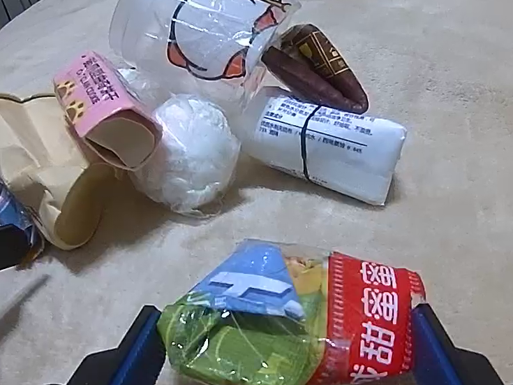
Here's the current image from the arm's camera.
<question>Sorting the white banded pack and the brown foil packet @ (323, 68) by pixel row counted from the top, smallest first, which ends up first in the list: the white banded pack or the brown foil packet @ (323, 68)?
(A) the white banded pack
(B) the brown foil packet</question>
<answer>B</answer>
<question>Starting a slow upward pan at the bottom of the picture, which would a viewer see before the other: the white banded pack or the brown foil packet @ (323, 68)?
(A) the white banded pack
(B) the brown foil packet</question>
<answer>A</answer>
